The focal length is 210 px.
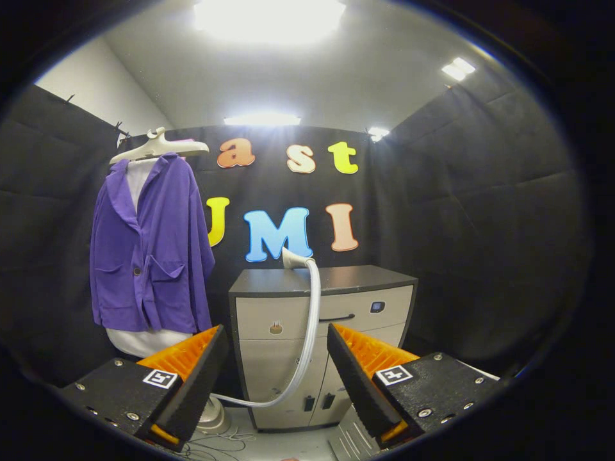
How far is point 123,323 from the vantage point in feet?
1.119

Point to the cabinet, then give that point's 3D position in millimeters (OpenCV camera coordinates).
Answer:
(332, 282), at (74, 166, 570)

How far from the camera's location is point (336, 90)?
2.362 metres

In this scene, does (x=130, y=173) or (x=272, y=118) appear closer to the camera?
(x=130, y=173)

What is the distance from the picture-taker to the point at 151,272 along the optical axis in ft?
1.318

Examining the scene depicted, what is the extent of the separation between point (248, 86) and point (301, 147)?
84.05 inches

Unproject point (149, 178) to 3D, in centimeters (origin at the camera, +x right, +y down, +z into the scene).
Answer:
(-42.2, -17.1, 43.8)

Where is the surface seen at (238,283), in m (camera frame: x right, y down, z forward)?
(-0.183, 0.166, 0.527)

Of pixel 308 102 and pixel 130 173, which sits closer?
pixel 130 173

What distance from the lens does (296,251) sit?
108.7cm

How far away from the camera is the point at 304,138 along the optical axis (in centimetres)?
124.5

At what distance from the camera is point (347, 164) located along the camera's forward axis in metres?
1.245

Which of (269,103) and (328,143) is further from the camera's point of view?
(269,103)

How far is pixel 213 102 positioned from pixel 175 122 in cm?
101.6

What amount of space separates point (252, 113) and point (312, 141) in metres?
2.513

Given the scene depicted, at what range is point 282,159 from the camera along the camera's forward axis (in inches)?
46.74

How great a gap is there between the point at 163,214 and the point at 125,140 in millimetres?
1220

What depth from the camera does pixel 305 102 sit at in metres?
2.681
